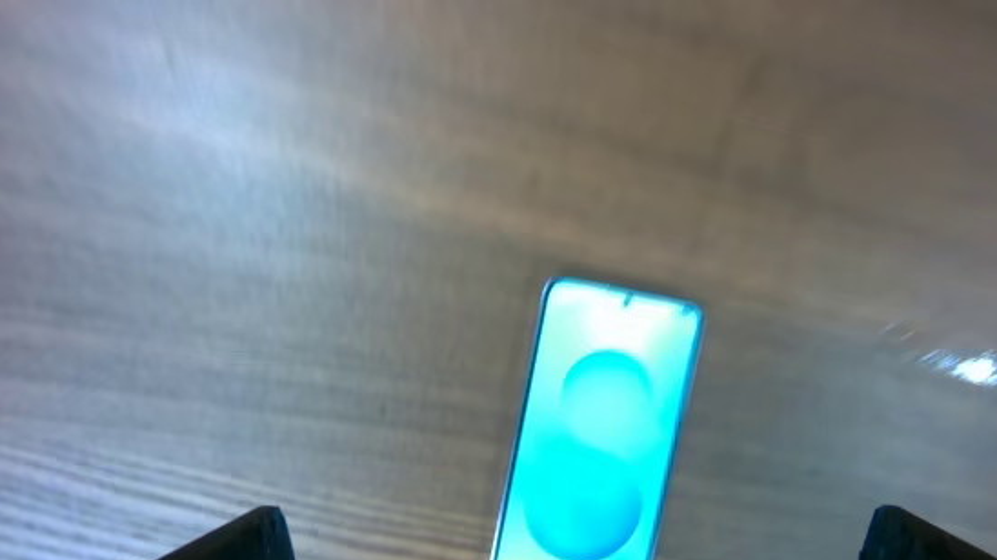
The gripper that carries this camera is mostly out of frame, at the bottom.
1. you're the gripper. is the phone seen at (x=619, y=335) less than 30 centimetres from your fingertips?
yes
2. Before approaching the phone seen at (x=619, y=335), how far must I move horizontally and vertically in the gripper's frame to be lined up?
right: 1.7 centimetres; down: 4.5 centimetres
